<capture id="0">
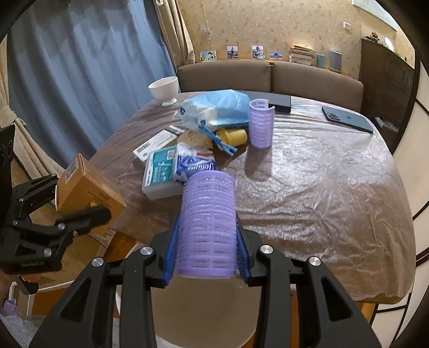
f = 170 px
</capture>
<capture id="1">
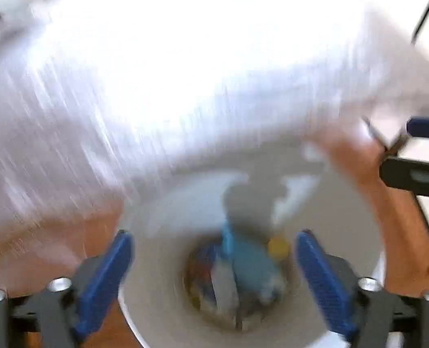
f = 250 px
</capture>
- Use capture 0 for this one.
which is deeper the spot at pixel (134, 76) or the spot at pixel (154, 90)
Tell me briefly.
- I think the spot at pixel (134, 76).
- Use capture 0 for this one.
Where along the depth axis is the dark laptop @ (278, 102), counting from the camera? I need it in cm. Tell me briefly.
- 34.0 cm.
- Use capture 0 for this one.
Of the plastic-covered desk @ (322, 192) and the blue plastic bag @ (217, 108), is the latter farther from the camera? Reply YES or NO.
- YES
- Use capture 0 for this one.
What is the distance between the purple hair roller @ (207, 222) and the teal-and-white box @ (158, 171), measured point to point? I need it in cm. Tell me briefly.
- About 17.0 cm apart.
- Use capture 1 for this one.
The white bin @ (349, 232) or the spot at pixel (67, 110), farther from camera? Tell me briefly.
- The white bin @ (349, 232) is farther.
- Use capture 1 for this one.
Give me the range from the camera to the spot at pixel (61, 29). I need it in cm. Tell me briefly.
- Somewhere near 22.7 cm.
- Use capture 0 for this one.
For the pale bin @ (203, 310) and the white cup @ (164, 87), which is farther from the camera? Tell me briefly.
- Farther: the white cup
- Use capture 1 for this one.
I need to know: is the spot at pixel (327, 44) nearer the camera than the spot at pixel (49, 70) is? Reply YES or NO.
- NO
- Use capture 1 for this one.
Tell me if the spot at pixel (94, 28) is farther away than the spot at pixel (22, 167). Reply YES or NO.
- YES
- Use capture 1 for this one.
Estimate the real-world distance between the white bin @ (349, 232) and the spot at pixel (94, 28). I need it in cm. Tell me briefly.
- Roughly 34.9 cm in a straight line.
